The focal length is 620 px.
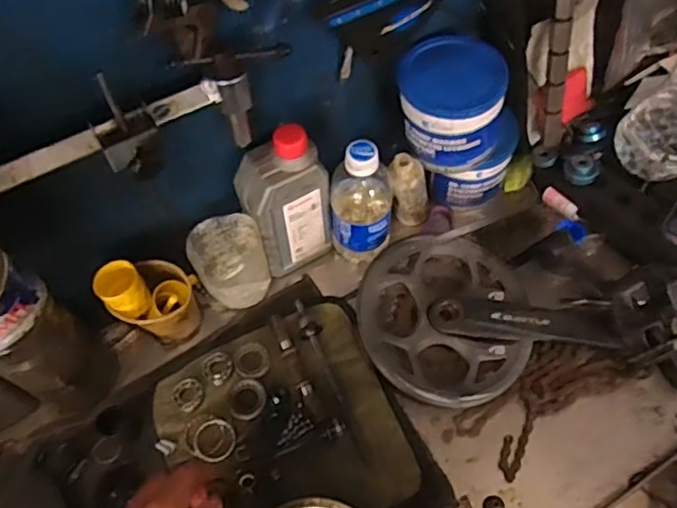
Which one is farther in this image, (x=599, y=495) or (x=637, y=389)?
(x=637, y=389)

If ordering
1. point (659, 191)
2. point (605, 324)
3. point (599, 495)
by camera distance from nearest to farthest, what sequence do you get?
1. point (599, 495)
2. point (605, 324)
3. point (659, 191)

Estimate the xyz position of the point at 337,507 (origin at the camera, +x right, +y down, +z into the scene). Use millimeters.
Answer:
(-1, 213, 522)

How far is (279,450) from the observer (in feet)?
1.912

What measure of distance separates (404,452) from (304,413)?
102mm

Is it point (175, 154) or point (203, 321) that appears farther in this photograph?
point (203, 321)

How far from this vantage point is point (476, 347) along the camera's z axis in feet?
2.025

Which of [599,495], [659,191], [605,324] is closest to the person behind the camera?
[599,495]

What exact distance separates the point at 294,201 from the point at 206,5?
8.09 inches

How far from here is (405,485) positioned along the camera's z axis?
557mm

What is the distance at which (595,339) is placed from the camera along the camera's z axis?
60.4 cm

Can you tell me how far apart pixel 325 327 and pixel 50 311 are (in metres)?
0.262

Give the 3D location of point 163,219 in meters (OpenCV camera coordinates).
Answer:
(-0.176, -0.035, 0.628)

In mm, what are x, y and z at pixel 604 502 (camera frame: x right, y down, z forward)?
(234, 218, 539)

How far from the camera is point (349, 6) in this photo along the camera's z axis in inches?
19.69

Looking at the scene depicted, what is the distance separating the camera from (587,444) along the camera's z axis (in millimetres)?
573

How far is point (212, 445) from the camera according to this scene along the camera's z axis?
0.591 metres

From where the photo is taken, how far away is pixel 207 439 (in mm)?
593

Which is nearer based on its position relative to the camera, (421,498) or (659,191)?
(421,498)

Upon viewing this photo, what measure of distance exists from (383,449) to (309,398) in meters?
0.087

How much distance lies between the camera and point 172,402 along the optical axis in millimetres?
615

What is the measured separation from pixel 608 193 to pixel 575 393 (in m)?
0.227

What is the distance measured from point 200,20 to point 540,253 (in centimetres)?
42.7
